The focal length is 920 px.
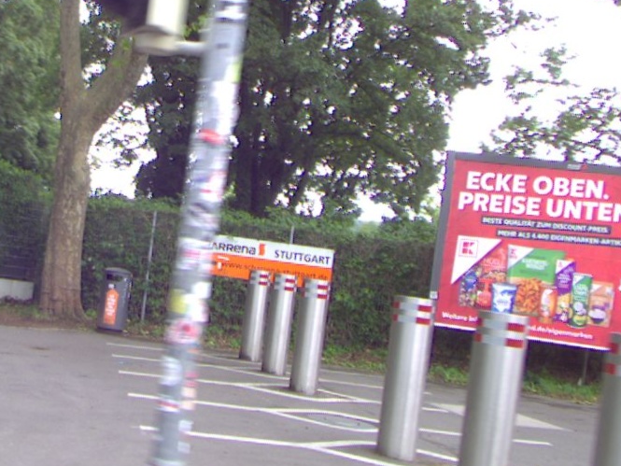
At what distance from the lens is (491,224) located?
615 inches

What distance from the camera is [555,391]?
1533 centimetres

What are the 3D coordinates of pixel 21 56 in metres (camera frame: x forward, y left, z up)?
(46.50, 15.05, 9.00)

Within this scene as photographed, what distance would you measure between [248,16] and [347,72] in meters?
21.8

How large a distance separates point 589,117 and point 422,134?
1121 cm

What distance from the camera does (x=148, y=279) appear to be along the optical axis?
16583 mm

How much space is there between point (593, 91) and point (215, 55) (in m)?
35.1

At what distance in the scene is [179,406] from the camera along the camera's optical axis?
28.1 ft

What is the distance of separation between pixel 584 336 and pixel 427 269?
2.69m

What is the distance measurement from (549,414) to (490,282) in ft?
11.2

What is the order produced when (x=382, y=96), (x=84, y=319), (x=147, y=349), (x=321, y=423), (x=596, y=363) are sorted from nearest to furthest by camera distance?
(x=321, y=423) < (x=147, y=349) < (x=84, y=319) < (x=596, y=363) < (x=382, y=96)

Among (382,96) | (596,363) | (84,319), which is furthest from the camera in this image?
(382,96)

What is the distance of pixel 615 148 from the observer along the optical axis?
37424 millimetres

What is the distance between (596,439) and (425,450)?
3.08 m

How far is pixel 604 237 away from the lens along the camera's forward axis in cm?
1551

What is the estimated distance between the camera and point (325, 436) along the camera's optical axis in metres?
8.22

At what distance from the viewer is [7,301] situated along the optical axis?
1814 centimetres

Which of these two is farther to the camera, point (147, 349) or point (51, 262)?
point (51, 262)

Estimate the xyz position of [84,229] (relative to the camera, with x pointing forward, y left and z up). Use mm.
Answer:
(16057, 4008, 76)

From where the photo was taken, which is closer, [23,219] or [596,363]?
[596,363]

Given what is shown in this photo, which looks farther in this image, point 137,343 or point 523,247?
point 523,247

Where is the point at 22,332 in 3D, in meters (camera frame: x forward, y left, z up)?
(12.98, 4.17, -1.41)

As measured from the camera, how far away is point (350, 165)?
32.8 metres
